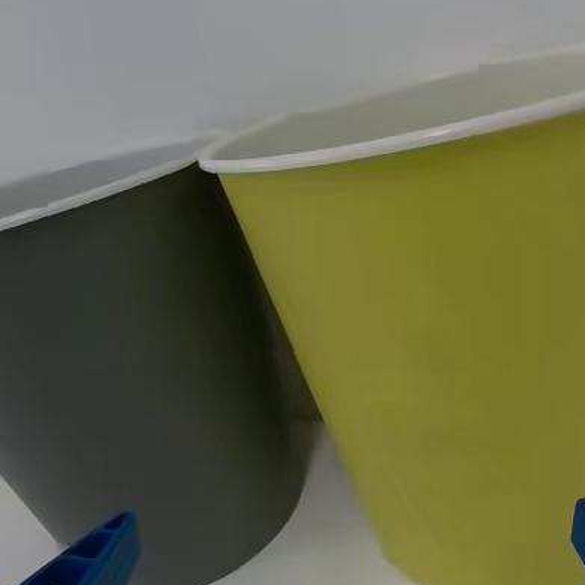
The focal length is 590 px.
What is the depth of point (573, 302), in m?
0.201
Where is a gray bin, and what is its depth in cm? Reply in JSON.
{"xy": [133, 382], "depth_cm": 27.5}
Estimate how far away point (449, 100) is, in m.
0.341
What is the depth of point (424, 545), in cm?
28.5
